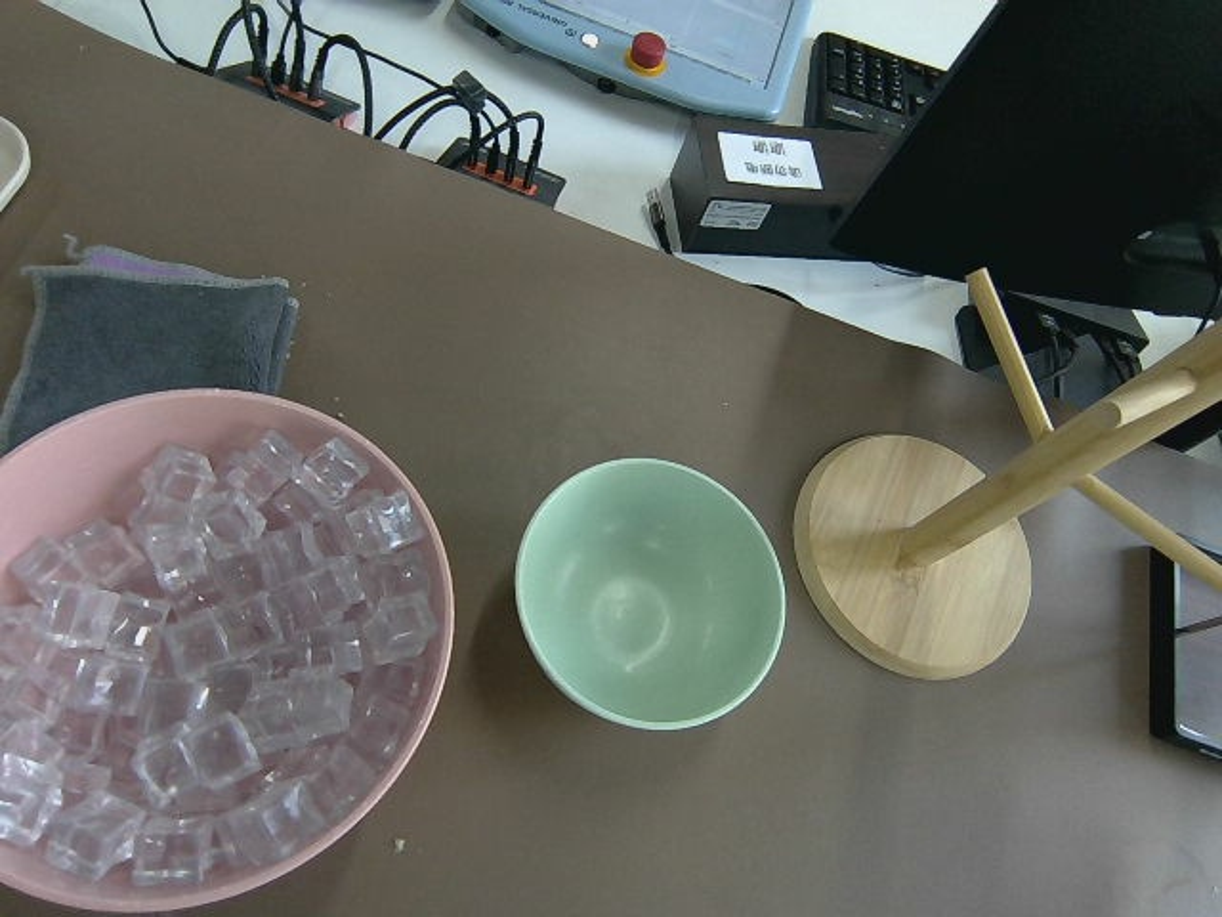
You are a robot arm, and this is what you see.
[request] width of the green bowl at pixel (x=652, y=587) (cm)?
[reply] 13.2
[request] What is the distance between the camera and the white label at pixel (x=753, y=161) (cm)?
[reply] 68.9
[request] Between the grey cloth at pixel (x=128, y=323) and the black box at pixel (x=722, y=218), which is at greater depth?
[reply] black box
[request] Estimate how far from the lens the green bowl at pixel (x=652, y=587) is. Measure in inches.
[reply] 18.5
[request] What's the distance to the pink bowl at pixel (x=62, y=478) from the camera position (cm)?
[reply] 36.7
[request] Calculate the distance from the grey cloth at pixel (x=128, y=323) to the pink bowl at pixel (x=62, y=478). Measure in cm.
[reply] 13.4
